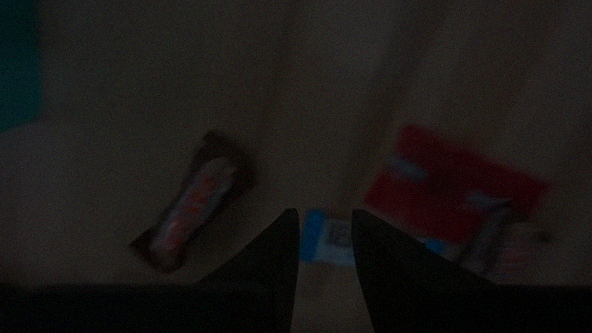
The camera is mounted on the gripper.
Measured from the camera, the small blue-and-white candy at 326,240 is eight inches away.
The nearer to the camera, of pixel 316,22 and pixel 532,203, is pixel 316,22.
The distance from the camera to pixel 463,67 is seven inches.
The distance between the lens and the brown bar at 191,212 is seven inches.
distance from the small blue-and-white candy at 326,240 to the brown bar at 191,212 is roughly three inches
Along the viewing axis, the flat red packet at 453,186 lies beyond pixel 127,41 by one inch.
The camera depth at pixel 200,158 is seven inches.
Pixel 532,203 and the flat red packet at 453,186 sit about two inches from each other.
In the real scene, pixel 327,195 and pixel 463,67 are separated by four inches, point to point.
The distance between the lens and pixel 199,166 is seven inches.
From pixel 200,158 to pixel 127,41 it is three inches.
